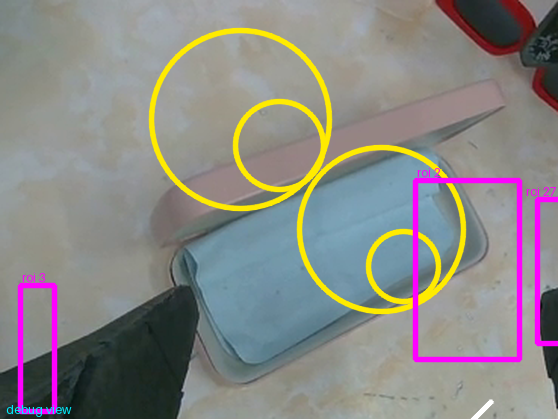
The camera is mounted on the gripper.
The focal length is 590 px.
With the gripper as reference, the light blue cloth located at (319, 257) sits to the left.
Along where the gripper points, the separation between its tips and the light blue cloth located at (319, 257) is 99 mm.
